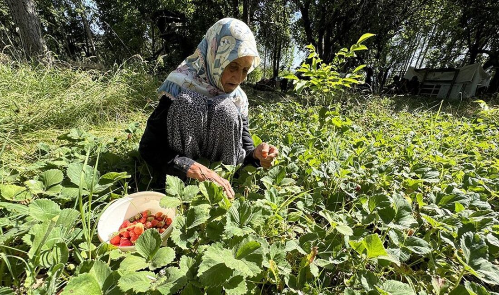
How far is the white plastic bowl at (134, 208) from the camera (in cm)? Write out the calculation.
Endpoints: (98, 221), (172, 221)
Real size ≈ 34.3 cm
Apparent size = 172 − 98 = 74 px
Focal length ≈ 230 px
Depth = focal length × real size / apparent size = 230 × 34.3 / 74 = 106.6 cm
